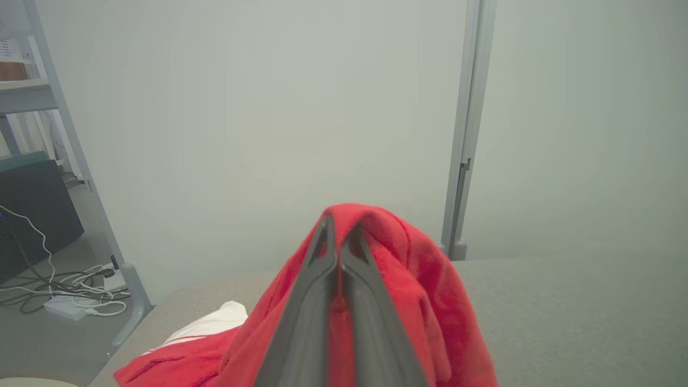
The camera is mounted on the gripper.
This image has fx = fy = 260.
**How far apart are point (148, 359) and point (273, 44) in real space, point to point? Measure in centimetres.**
That's roughly 61.3 cm.

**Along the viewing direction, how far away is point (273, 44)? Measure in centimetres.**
It's roughly 58.6 cm from the lens.

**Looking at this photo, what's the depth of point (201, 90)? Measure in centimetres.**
Estimated at 61.0 cm.

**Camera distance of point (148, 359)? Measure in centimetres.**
I'd estimate 26.1 cm.

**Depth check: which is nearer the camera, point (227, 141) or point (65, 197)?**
I'd say point (227, 141).

